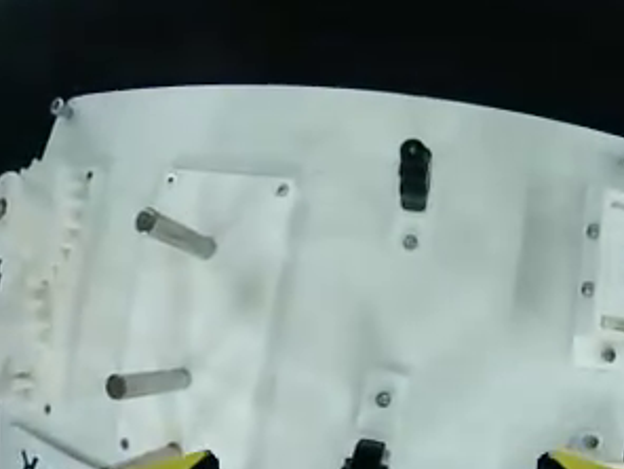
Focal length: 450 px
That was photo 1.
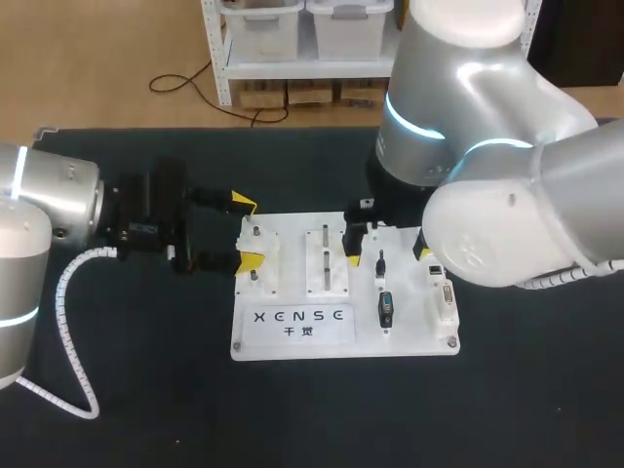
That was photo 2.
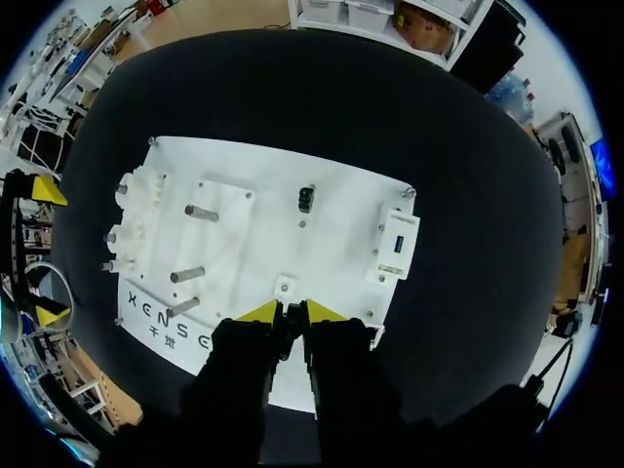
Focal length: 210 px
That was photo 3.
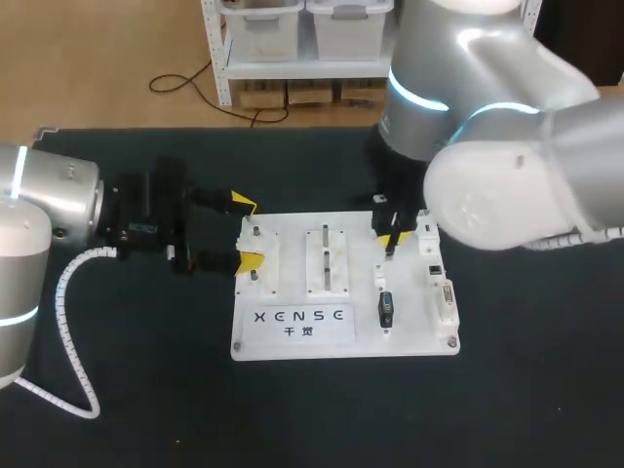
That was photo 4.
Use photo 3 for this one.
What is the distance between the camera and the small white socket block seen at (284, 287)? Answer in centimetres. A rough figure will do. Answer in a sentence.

The range from the camera to the small white socket block seen at (284, 287) is 17 cm.

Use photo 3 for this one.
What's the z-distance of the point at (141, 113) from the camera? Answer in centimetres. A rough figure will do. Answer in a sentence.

The point at (141, 113) appears at a camera distance of 20 cm.

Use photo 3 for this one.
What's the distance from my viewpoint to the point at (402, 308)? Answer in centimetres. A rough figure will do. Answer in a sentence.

The depth at the point at (402, 308) is 17 cm.

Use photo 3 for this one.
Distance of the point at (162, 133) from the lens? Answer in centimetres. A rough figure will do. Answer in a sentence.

The distance from the camera to the point at (162, 133) is 20 cm.

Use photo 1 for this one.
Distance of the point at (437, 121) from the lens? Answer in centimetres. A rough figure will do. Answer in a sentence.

From where the picture was taken, the point at (437, 121) is about 17 cm away.

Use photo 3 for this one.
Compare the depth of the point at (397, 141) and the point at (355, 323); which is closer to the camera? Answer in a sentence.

Comparing the point at (397, 141) and the point at (355, 323), the smaller distance from the camera belongs to the point at (355, 323).

